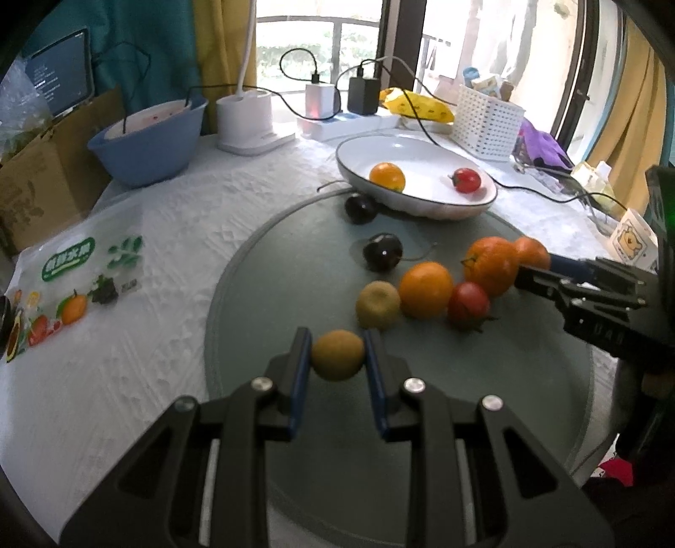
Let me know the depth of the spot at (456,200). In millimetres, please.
244 mm
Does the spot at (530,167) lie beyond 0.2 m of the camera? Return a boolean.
True
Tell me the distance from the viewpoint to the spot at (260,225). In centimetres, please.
20.7 cm
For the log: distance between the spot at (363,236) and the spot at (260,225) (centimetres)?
8.5 cm
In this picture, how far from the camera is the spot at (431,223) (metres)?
0.221 m
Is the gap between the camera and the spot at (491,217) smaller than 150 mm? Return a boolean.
False
